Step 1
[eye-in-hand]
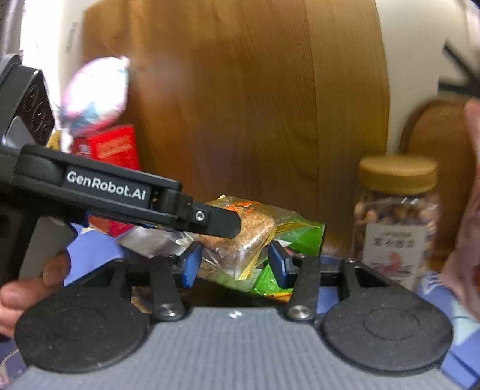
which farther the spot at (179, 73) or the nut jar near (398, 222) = the spot at (179, 73)
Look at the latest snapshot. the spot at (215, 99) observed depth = 31 centimetres
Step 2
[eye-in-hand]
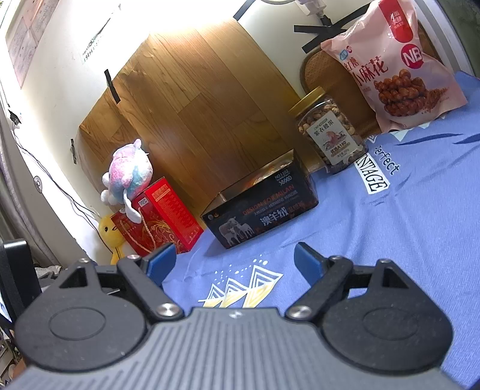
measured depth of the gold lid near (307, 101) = 37 centimetres
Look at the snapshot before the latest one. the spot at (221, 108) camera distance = 31 centimetres
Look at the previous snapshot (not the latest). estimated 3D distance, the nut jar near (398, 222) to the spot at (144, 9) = 51 centimetres
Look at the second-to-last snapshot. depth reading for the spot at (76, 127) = 30 centimetres
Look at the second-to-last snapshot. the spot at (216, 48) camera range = 27 centimetres
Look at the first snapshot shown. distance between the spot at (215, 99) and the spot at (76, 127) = 24 centimetres
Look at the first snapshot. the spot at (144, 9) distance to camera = 29 centimetres
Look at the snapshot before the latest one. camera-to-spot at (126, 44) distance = 34 centimetres
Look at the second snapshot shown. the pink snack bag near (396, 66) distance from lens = 25 centimetres
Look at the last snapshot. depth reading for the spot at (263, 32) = 41 centimetres
